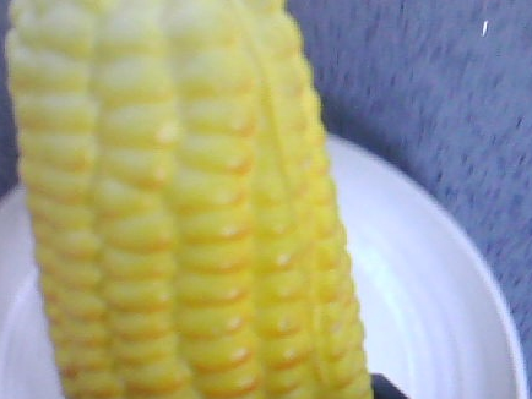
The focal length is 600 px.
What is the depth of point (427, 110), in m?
0.216
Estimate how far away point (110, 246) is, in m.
0.075
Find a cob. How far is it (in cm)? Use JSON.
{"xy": [195, 279], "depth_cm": 7.6}
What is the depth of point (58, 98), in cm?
7.3
